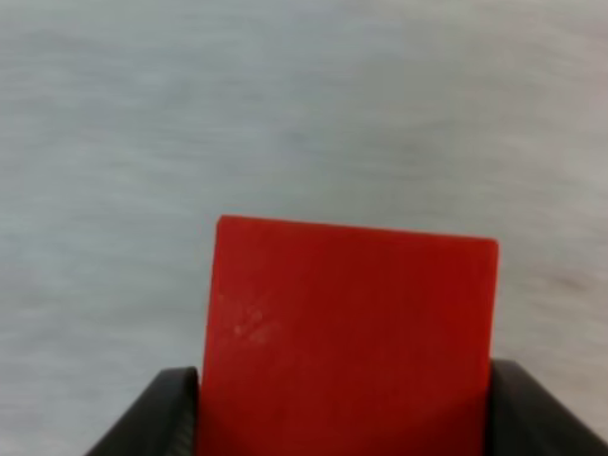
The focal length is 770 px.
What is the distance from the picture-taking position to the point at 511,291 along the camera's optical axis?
32.7cm

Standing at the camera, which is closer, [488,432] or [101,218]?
[488,432]

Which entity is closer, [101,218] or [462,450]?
[462,450]

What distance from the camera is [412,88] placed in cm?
35.0

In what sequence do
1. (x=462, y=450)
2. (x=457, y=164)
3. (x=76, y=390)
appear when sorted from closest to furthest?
(x=462, y=450) < (x=76, y=390) < (x=457, y=164)

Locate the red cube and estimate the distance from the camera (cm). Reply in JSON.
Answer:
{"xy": [347, 370], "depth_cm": 11.5}

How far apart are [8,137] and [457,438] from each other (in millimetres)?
283

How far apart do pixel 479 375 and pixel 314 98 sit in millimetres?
247

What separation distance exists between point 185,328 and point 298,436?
21.1 cm

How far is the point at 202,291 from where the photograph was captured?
0.324 m

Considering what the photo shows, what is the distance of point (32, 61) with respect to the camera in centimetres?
35.0

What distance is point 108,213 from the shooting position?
0.332 meters

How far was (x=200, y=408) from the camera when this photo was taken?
11.6 cm

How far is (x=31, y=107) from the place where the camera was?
0.344 meters

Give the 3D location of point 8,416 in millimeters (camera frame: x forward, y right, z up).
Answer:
(310, -120, -76)

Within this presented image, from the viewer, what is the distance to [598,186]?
13.36 inches

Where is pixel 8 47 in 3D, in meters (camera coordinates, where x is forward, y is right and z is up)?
(0.352, -0.133, 0.081)

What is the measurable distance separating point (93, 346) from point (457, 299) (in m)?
0.233
